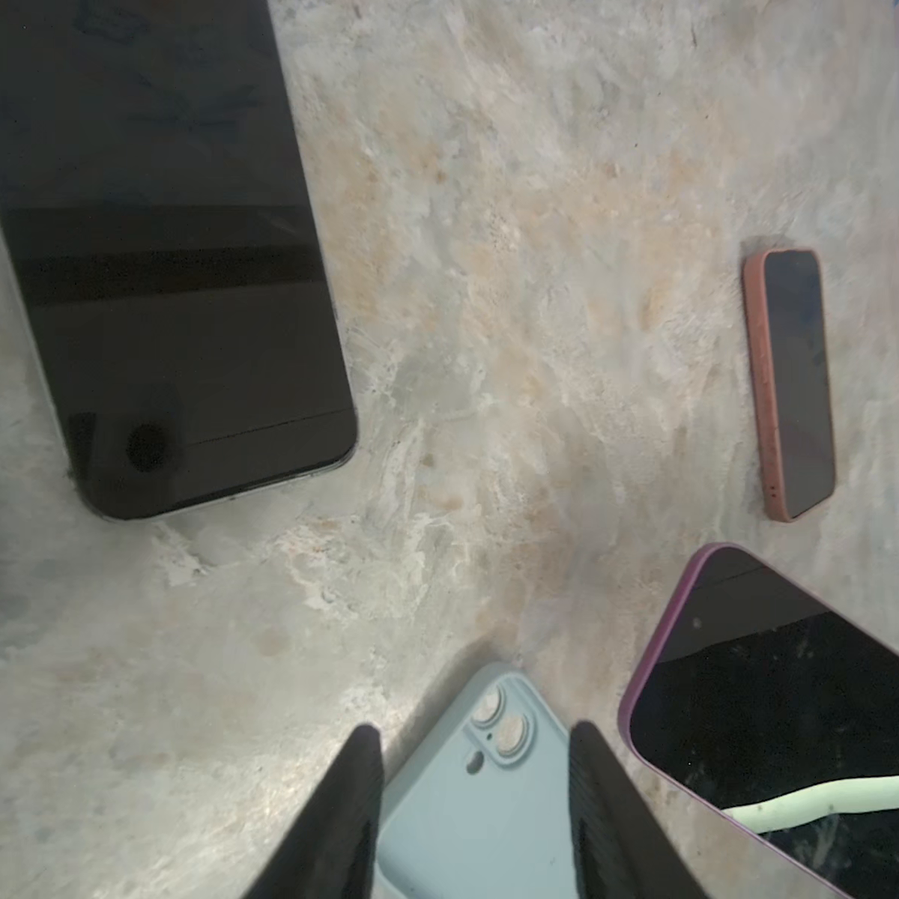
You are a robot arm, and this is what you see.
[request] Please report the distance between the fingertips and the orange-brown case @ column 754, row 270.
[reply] 28.8 centimetres.
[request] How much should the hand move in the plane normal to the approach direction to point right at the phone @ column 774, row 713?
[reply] Right by 9.5 centimetres and down by 4.9 centimetres.
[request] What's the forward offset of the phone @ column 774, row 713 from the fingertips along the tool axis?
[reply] 4.5 centimetres.
